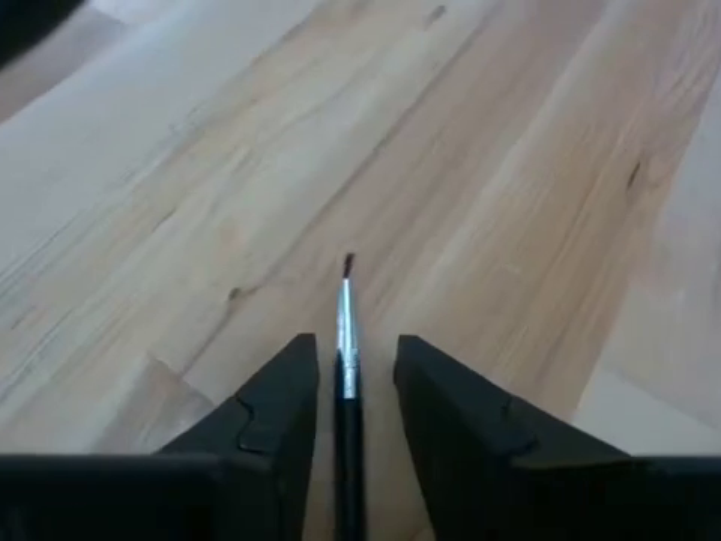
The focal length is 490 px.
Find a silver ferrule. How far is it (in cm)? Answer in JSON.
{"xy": [347, 332], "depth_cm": 11.4}
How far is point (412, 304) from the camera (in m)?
0.12
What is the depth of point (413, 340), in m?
0.10
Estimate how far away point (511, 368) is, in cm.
11.2
